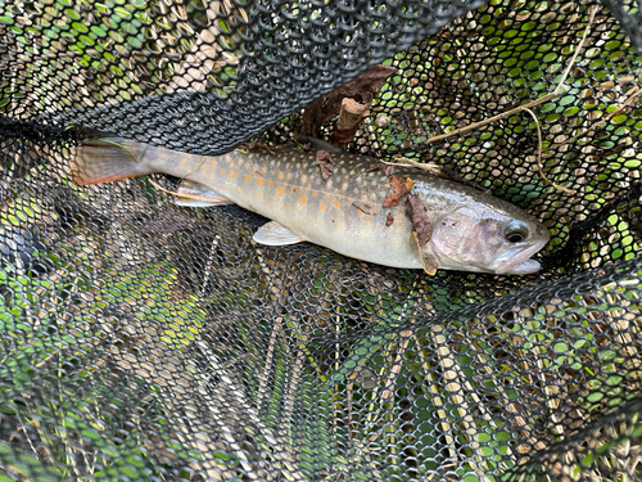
How far into the scene is the dry leaf at pixel column 346, row 90, counting from the camera?
A) 42.0 cm B) 23.3 cm
Answer: B)
How far is the twig at pixel column 530, row 104 from me, looking through this camera?
A) 45.3 cm B) 10.7 cm C) 22.1 cm
Answer: C)
Give me a length estimate for the dry leaf at pixel column 346, row 90.
A) 8.2 cm B) 3.8 cm C) 5.5 cm
Answer: C)
